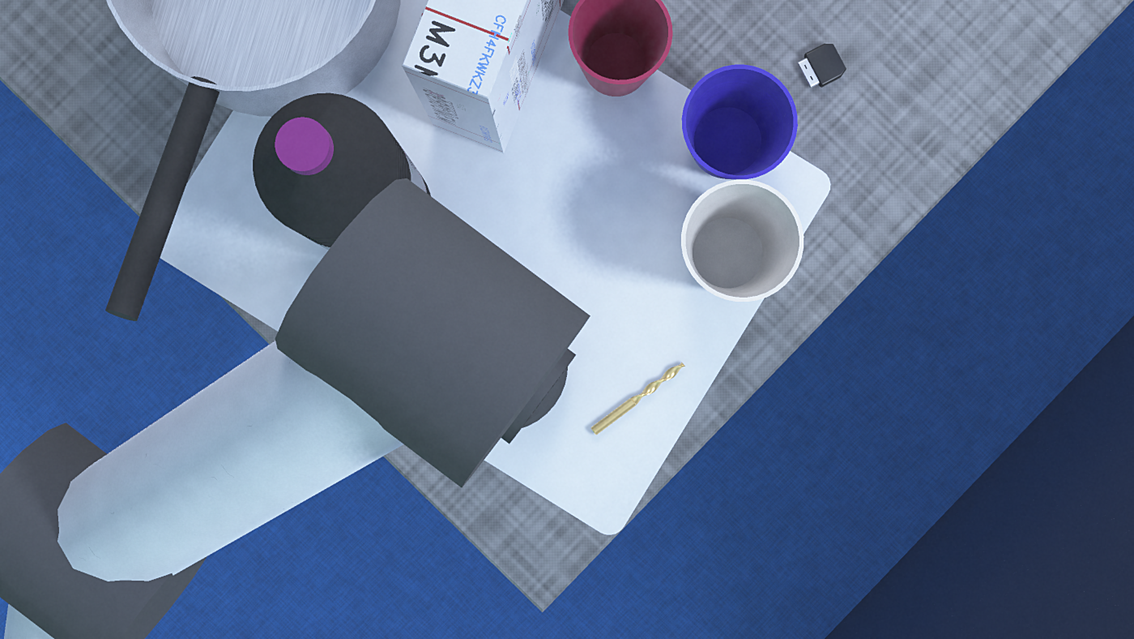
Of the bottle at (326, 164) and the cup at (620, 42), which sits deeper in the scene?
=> Checking the bottle at (326, 164) against the cup at (620, 42), the farther from the camera turns out to be the cup.
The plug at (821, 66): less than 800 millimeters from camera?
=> no
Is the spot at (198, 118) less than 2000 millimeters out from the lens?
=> yes
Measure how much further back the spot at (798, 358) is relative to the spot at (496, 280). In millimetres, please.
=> Taking the spot at (496, 280) as the reference, the spot at (798, 358) is farther away by 1325 millimeters.
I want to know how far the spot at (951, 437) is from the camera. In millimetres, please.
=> The camera is separated from the spot at (951, 437) by 1818 millimeters.
